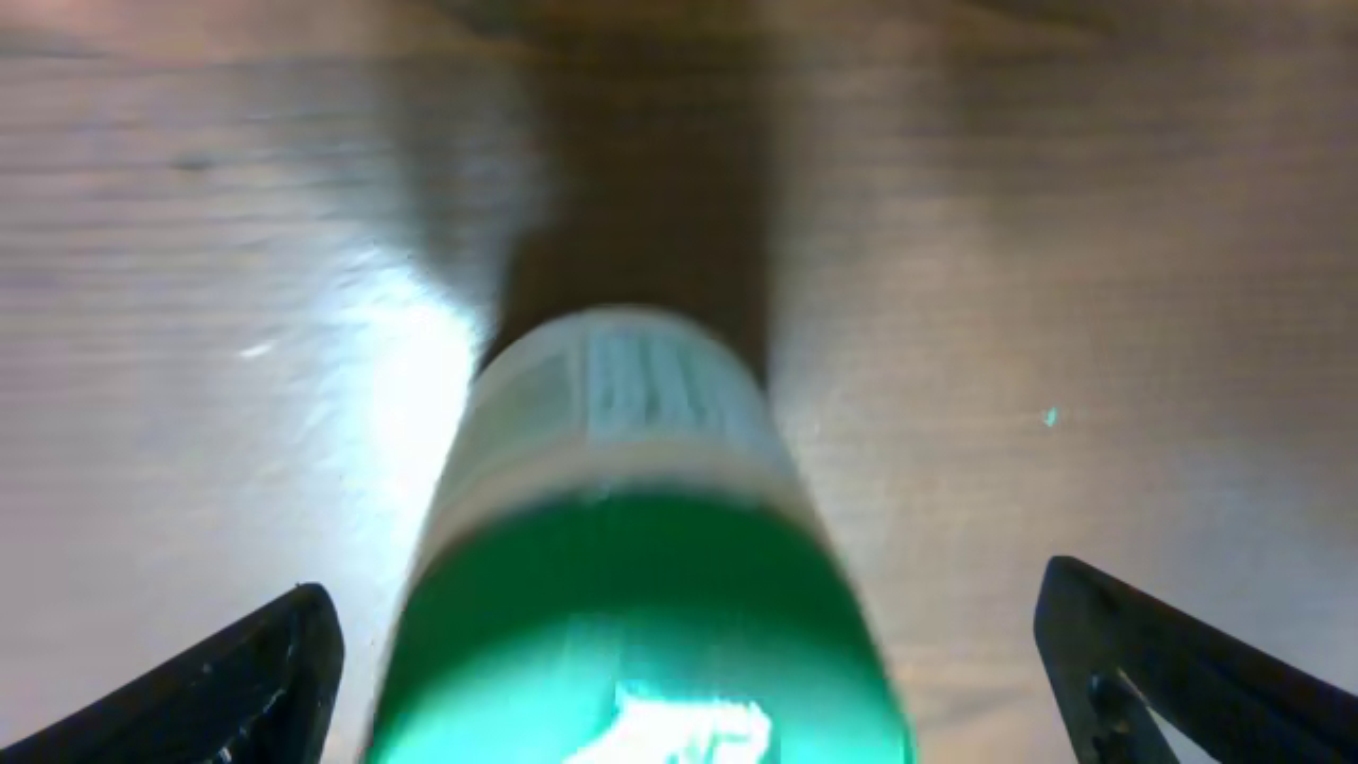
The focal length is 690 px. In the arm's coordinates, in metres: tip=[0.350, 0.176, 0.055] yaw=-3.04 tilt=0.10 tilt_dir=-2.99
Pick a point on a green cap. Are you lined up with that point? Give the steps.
Green cap: pixel (639, 574)
Spot straight below the gripper: (644, 418)
Error right in the picture ~ -0.004 m
Error up in the picture ~ 0.022 m (as if seen from straight overhead; perspective puts the point's pixel below the landing spot)
Picture right, in the arm's axes = (cos(yaw), sin(yaw)) = (cos(-3.04), sin(-3.04)) = (-0.995, -0.101)
Picture up, in the arm's axes = (-sin(yaw), cos(yaw)) = (0.101, -0.995)
Move = error right * picture right + error up * picture up = -0.004 * (-0.995, -0.101) + 0.022 * (0.101, -0.995) = (0.006, -0.021) m
Target = tip + move = (0.350, 0.176) + (0.006, -0.021) = (0.356, 0.155) m
Distance to move = sqrt(0.006**2 + (-0.021)**2) = 0.022 m
Lined up (within 0.02 m)? 0.022 >= 0.02, so no
